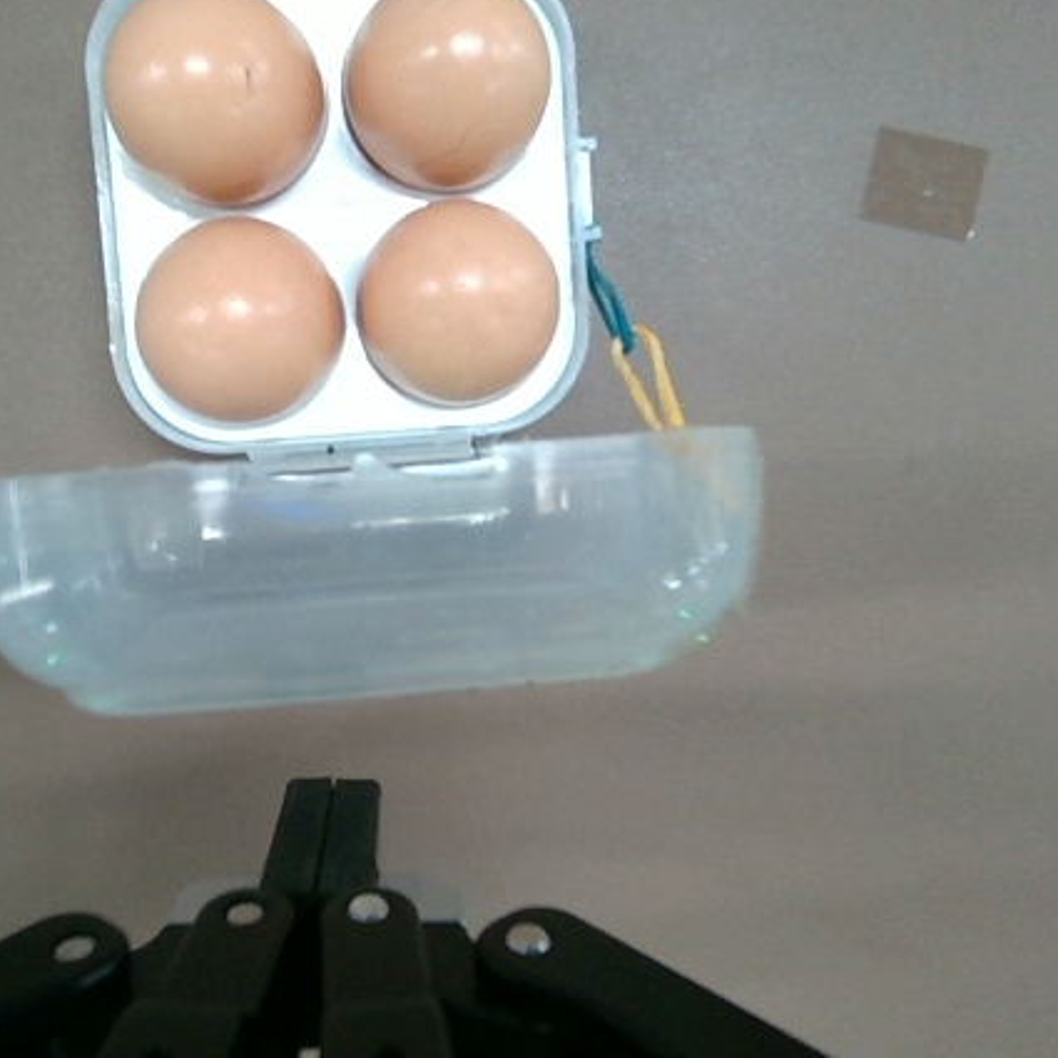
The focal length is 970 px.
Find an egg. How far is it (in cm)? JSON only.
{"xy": [212, 75], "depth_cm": 17.7}
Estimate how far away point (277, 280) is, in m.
0.186
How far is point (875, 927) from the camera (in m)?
0.260
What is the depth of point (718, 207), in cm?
23.8
